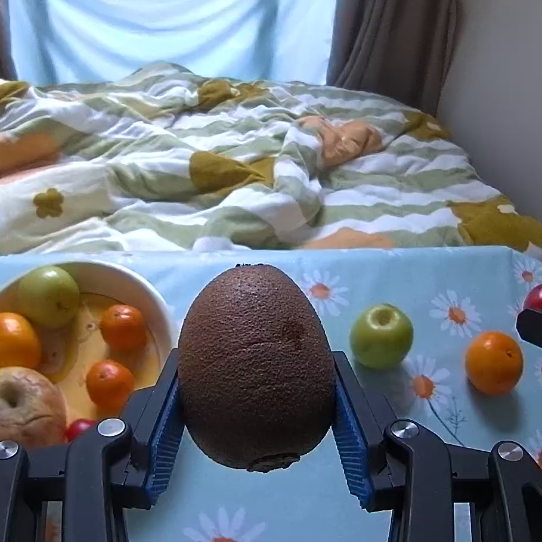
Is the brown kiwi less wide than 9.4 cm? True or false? true
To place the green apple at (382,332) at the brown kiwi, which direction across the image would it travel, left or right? left
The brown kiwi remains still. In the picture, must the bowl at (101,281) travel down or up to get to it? down
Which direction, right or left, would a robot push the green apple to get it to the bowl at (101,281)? left
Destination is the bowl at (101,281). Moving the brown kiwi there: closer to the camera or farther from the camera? farther
